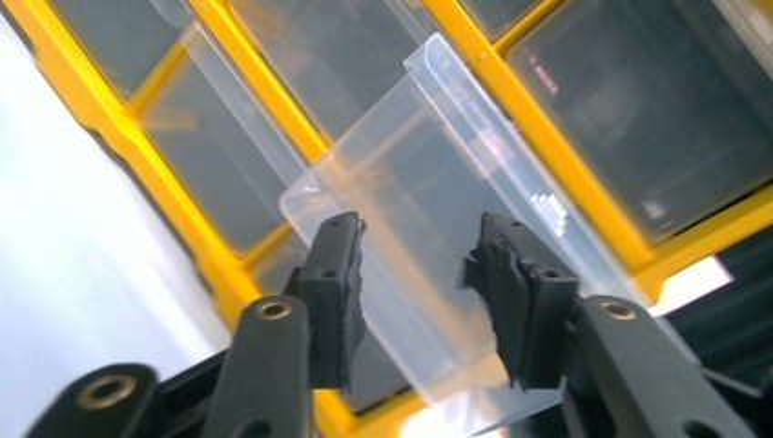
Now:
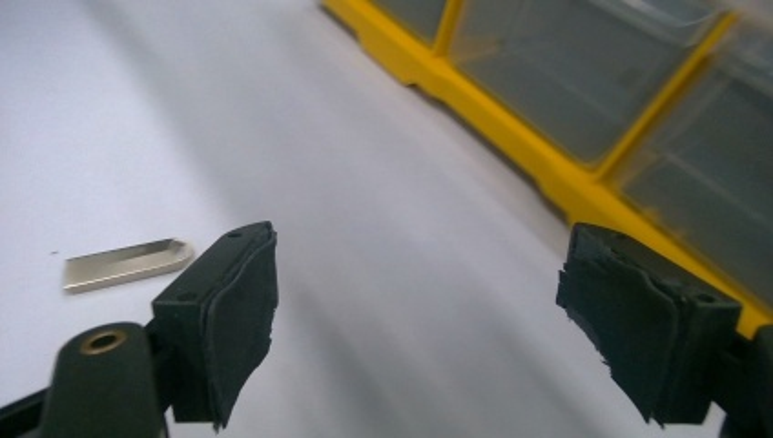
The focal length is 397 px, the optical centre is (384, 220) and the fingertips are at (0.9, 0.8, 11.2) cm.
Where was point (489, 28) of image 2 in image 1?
[193, 102]
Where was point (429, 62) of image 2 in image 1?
[117, 119]
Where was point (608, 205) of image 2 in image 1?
[243, 290]
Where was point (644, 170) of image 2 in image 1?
[280, 262]
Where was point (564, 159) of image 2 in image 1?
[220, 244]
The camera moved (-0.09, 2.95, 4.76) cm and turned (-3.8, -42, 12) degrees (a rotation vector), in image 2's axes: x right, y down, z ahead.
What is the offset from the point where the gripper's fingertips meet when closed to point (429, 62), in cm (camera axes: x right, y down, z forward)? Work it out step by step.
In image 1: (117, 119)
Lens distortion: small
Without the rotation = (117, 119) rotated by (3.8, 42, -12) degrees = (423, 130)
Parallax in y = 130 - 62 = 68 px
Pixels from centre = 130 - 220 = -90 px
Depth = (focal length * move down - pixels from centre * move ahead) / parallax = (397 * 2.95 - (-90) * 4.76) / 68 = (1171.15 - (-428.4)) / 68 = 1599.55 / 68 = 23.5 cm
Right of the camera = (x - centre x) * depth / focal length = (429 - 384) * 23.5 / 397 = 2.7 cm
Down from the camera = (y - centre y) * depth / focal length = (62 - 220) * 23.5 / 397 = -9.4 cm
Offset = (right, down, depth) - fingertips = (2.7, -9.4, 23.5) - (0.9, 0.8, 11.2) = (1.8, -10.2, 12.3) cm
Would the fingertips close on that exact spot? no
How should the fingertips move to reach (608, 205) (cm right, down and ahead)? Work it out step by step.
In image 1: (243, 290)
Lens distortion: small
Without the rotation = (243, 290) rotated by (3.8, 42, -12) degrees = (562, 260)
Parallax in y = 260 - 205 = 55 px
Pixels from centre = 260 - 220 = 40 px
Depth = (focal length * move down - pixels from centre * move ahead) / parallax = (397 * 2.95 - 40 * 4.76) / 55 = (1171.15 - 190.4) / 55 = 980.75 / 55 = 17.8 cm
Right of the camera = (x - centre x) * depth / focal length = (608 - 384) * 17.8 / 397 = 10.0 cm
Down from the camera = (y - centre y) * depth / focal length = (205 - 220) * 17.8 / 397 = -0.7 cm
Offset = (right, down, depth) - fingertips = (10.0, -0.7, 17.8) - (0.9, 0.8, 11.2) = (9.1, -1.5, 6.6) cm
Would the fingertips close on that exact spot? no
